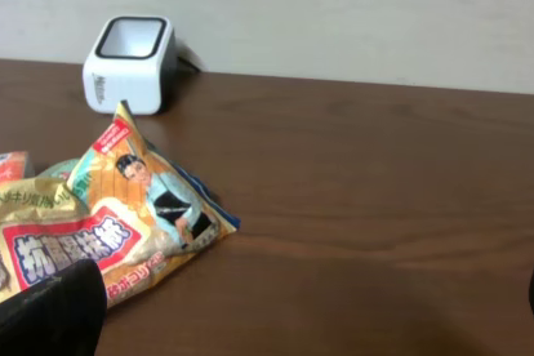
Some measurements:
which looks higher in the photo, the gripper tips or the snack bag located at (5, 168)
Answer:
The snack bag located at (5, 168).
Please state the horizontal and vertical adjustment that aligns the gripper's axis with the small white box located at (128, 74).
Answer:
Left 0.204 m and down 0.052 m.
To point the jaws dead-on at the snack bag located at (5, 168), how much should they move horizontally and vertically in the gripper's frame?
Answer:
Left 0.253 m and down 0.090 m.
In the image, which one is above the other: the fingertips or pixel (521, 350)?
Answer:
The fingertips.
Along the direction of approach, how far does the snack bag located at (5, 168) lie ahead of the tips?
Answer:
0.230 m.
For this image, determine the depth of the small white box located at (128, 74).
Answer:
0.463 m.
